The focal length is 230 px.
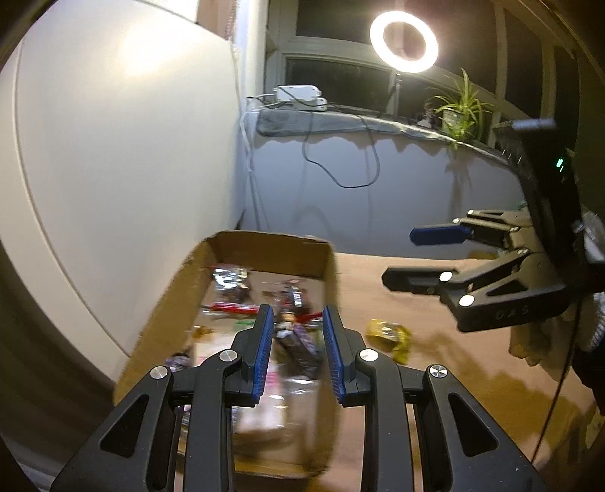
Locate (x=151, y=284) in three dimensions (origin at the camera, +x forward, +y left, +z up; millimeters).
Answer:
(260, 192, -42)

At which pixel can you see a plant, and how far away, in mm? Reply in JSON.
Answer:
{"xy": [461, 110], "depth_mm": 544}

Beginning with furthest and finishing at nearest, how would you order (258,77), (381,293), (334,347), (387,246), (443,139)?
(387,246), (258,77), (443,139), (381,293), (334,347)

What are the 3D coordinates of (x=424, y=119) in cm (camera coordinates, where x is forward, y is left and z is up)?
(108.3, -76.2, 79.2)

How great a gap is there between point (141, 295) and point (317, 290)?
9.02 inches

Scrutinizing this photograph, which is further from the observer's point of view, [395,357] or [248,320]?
[248,320]

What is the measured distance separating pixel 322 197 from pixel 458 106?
0.626 metres

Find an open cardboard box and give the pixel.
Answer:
(329, 265)

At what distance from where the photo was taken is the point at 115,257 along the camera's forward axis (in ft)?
0.617

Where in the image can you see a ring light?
[403, 42]

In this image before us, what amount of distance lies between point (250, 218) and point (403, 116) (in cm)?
116.8

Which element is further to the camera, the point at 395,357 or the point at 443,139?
the point at 443,139

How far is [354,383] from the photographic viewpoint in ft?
0.223

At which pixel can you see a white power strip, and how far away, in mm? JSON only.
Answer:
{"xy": [299, 95], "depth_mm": 564}

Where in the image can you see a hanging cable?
[340, 185]

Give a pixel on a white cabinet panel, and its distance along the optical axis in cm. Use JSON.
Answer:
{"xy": [114, 151], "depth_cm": 16.2}

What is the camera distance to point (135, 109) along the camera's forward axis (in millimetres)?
175

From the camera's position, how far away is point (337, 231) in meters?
0.824

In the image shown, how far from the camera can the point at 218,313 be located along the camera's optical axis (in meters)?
0.266

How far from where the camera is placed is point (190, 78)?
0.880 feet

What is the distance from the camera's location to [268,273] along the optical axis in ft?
1.082

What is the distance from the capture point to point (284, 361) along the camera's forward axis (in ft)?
0.653

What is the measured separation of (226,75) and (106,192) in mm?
424
